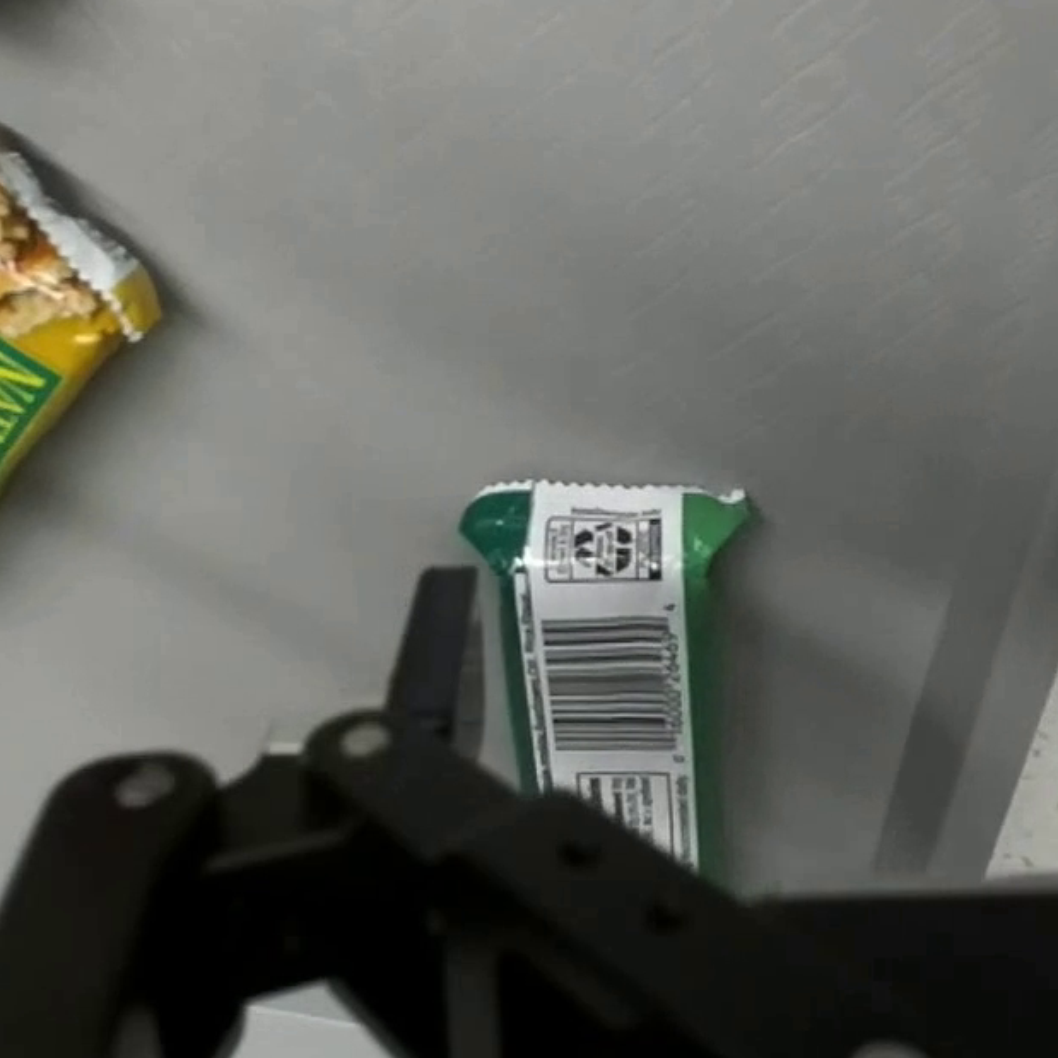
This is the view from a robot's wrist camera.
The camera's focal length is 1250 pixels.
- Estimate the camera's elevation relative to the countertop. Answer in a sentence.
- The camera is at 0.224 meters.
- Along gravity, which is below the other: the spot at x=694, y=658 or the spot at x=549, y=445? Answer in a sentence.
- The spot at x=549, y=445 is lower.
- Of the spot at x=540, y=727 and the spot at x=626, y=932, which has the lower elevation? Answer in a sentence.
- The spot at x=540, y=727 is lower.
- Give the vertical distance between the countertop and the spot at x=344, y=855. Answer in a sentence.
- It's 0.147 meters up.
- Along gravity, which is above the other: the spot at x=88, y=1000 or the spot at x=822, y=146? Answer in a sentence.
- The spot at x=88, y=1000 is higher.
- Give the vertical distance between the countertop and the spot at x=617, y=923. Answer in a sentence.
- It's 0.165 meters up.
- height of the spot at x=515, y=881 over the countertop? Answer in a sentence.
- It's 0.161 meters up.
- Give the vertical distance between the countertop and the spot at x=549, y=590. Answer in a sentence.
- Its height is 0.024 meters.
